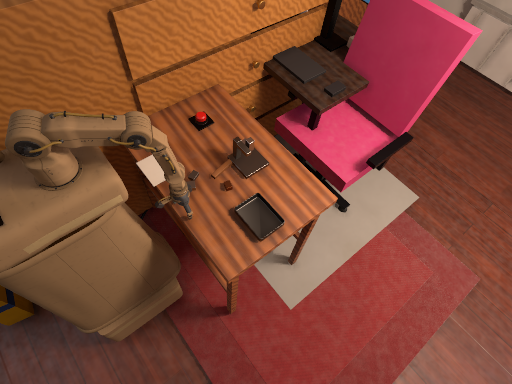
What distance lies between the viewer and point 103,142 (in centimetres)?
78.5

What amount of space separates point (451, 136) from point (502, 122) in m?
0.542

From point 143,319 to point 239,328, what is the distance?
486 mm

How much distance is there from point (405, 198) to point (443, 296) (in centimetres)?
65.3

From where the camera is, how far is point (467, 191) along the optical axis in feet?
7.503

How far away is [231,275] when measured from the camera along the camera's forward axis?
3.550 feet

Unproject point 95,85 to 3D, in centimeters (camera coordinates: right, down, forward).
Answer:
(-59.8, -39.7, 119.9)

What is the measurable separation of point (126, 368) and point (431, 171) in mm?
2308

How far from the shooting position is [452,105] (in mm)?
2764

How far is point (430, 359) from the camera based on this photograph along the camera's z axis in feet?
5.533

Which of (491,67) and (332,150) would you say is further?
(491,67)

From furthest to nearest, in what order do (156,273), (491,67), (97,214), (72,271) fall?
(491,67) > (156,273) > (72,271) > (97,214)

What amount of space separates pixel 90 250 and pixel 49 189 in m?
0.258

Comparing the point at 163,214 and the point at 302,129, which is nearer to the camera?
the point at 302,129

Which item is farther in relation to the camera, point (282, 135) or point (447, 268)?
point (447, 268)

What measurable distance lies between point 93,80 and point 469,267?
7.371 ft

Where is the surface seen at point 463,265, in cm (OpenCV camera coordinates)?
(126.3, 44.7, 195.8)

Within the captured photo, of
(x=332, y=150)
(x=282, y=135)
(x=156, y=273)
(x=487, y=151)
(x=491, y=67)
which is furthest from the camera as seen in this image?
(x=491, y=67)

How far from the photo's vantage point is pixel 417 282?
6.161 feet

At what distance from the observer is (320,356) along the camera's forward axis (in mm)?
1634

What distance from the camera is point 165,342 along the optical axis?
5.377ft

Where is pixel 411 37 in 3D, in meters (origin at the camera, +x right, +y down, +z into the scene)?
(0.689, -0.684, 1.425)

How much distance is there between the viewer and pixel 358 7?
2311 millimetres
